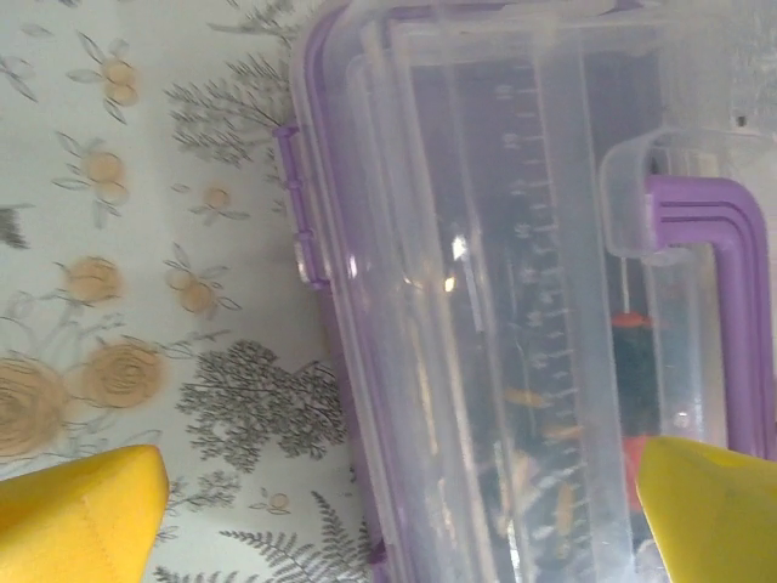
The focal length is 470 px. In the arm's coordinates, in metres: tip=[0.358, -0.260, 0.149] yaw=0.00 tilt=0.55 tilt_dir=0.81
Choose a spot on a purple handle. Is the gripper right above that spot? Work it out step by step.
Purple handle: pixel (713, 211)
Going straight down, the gripper lands at: (286, 353)
Gap right in the image ≈ 0.102 m
Gap up in the image ≈ 0.053 m
Image right, in the arm's axes = (cos(yaw), sin(yaw)) = (cos(0.00), sin(0.00)) = (1.000, 0.000)
Image up, in the arm's axes = (-sin(yaw), cos(yaw)) = (0.000, 1.000)
Move = gap right × image right + gap up × image up = 0.102 × (1.000, 0.000) + 0.053 × (0.000, 1.000) = (0.102, 0.053) m
Goal = tip + move = (0.358, -0.260) + (0.102, 0.053) = (0.460, -0.207) m
Distance to move = √(0.102² + 0.053²) = 0.115 m
Lined up (within 0.02 m)? 0.115 ≥ 0.02, so no
